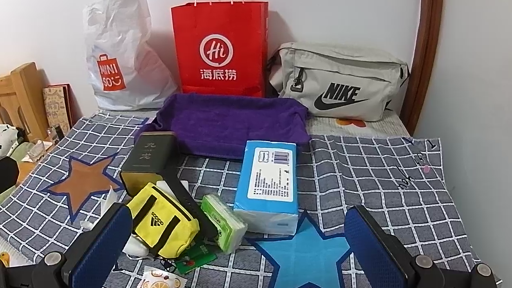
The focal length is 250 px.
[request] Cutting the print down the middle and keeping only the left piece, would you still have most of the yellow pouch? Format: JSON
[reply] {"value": "yes"}
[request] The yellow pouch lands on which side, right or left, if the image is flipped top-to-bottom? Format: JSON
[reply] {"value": "left"}
